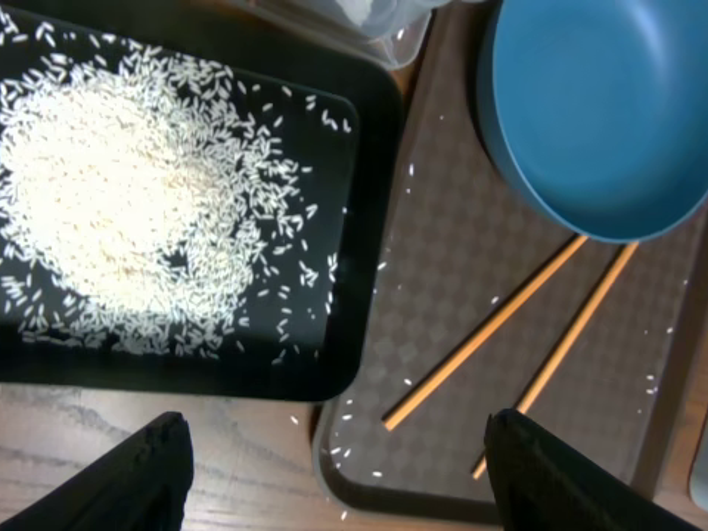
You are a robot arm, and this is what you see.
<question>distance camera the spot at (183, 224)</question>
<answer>264 mm</answer>
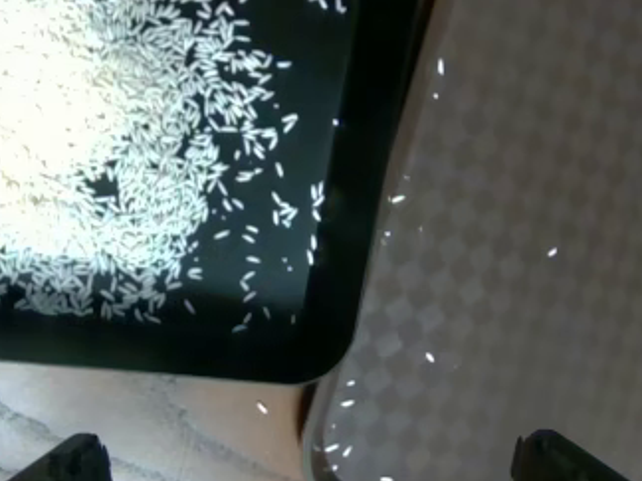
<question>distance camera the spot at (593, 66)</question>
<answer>326 mm</answer>
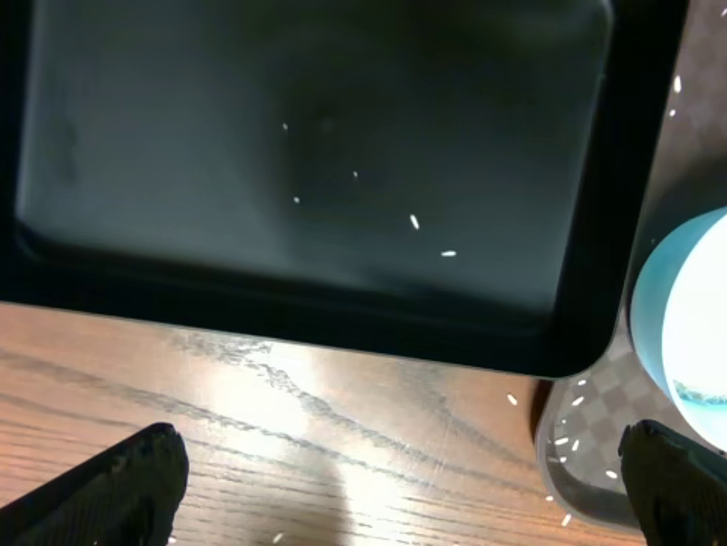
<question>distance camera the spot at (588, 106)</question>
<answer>226 mm</answer>
